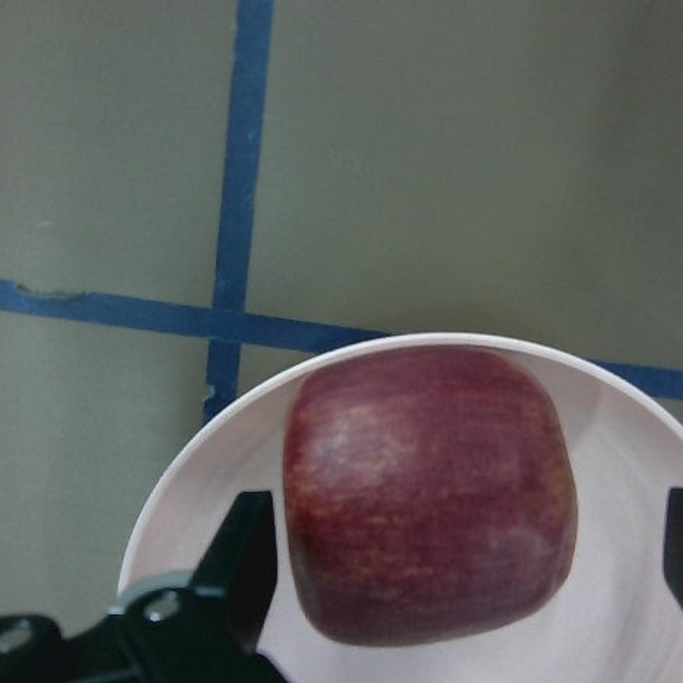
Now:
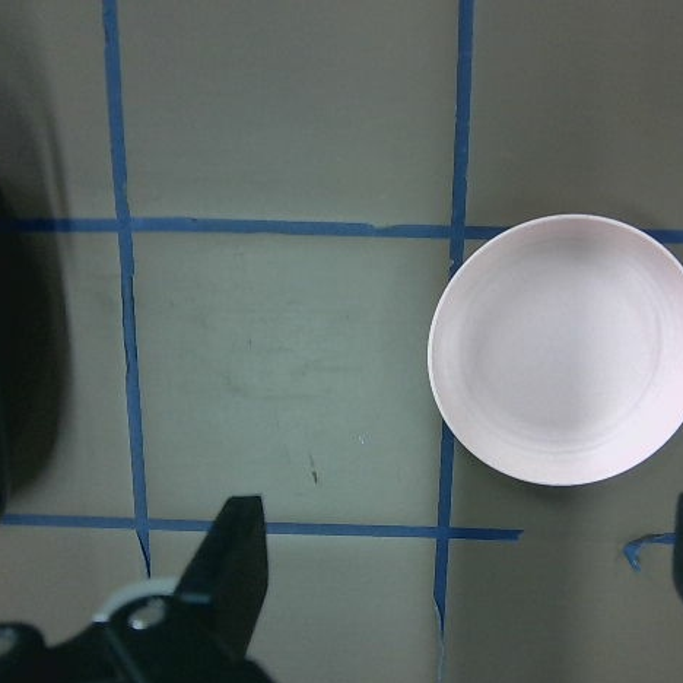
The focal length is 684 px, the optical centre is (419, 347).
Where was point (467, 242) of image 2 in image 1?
[246, 352]
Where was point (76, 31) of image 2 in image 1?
out of view
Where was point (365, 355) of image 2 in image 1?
[7, 563]
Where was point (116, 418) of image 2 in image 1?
out of view
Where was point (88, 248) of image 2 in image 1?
out of view
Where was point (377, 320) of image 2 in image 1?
[32, 495]
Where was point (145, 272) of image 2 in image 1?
out of view
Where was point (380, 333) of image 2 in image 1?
[39, 522]
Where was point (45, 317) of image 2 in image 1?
out of view
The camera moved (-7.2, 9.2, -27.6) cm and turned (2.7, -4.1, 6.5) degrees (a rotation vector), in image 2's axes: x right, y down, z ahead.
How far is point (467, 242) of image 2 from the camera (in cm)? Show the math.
In image 1: (246, 352)
Lens distortion: small
With the camera's turn undone = (246, 352) rotated by (-2.7, 4.1, -6.5) degrees = (300, 400)
Disparity in x = 300 - 467 = -167 px
Pixels from centre = 300 - 419 = -119 px
Depth = (focal length * move right - pixels from centre * move ahead) / disparity = (684 * (-7.2) - (-119) * (-27.6)) / (-167) = (-4924.8 - 3284.4) / (-167) = -8209.2 / (-167) = 49.2 cm
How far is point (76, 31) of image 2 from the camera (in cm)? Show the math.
In image 1: out of view, so can't triangulate
Estimated depth ≈ 46.1 cm
